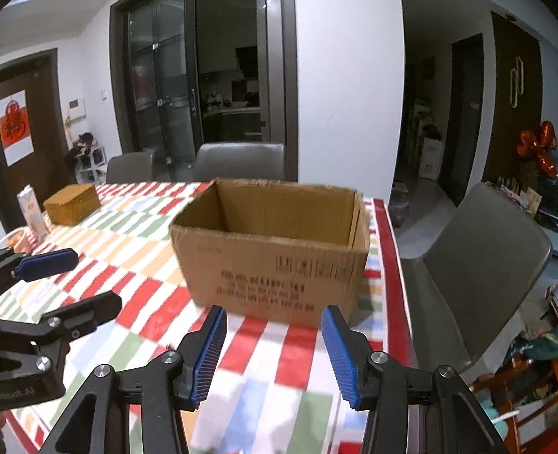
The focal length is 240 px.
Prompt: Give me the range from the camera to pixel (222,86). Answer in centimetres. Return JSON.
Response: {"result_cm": 344.0}

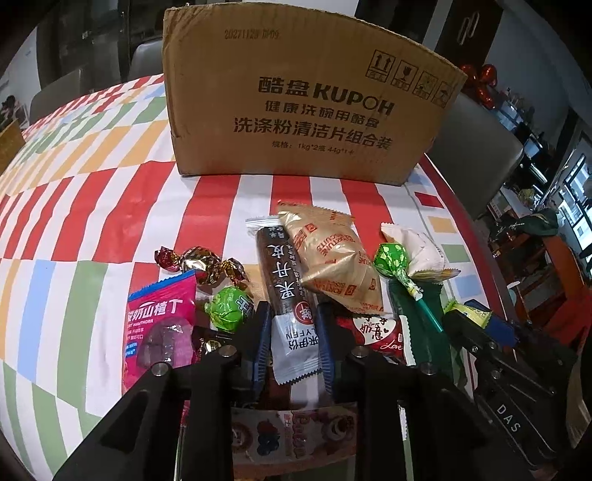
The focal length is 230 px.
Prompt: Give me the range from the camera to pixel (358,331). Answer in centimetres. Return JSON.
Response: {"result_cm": 11.6}

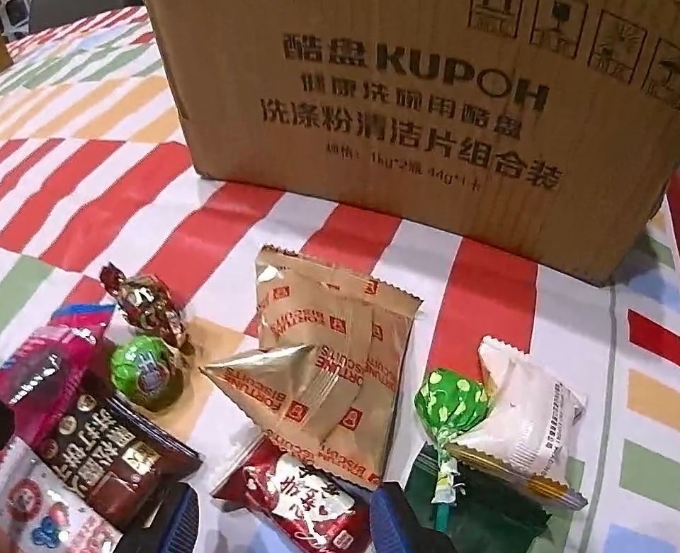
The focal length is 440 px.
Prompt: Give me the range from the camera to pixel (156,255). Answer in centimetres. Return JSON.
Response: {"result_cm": 20.8}

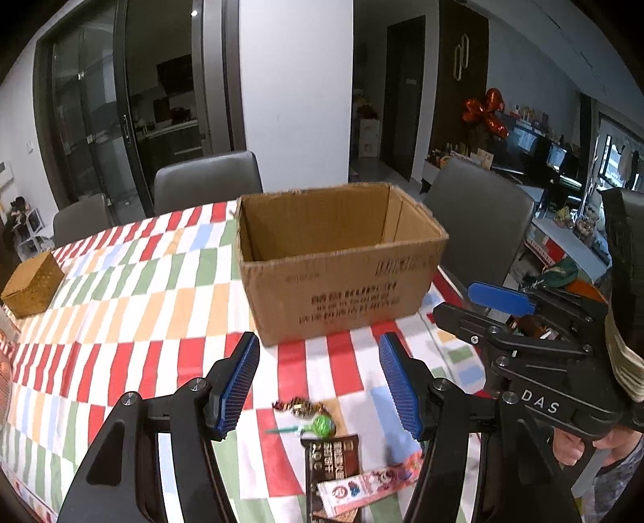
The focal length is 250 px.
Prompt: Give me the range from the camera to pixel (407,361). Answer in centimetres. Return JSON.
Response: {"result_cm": 9.1}

